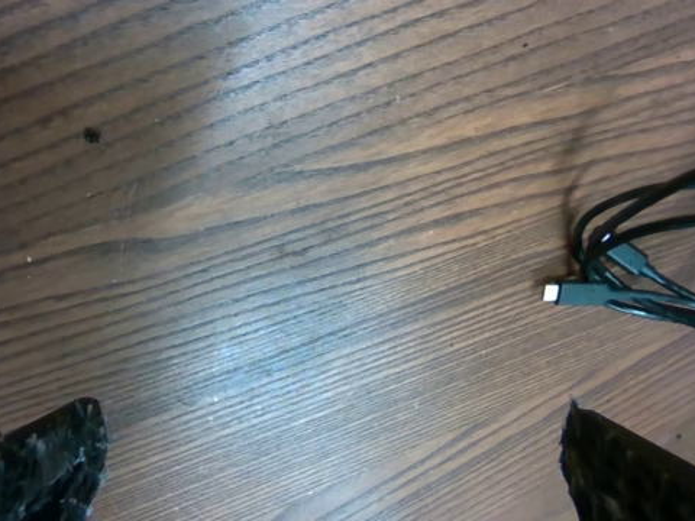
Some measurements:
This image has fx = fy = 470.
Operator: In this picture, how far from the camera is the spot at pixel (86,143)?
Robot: 0.143 metres
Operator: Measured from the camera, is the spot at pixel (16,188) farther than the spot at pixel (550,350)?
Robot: No
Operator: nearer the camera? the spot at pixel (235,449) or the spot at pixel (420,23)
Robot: The spot at pixel (420,23)
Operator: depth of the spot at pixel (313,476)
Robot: 0.232 metres
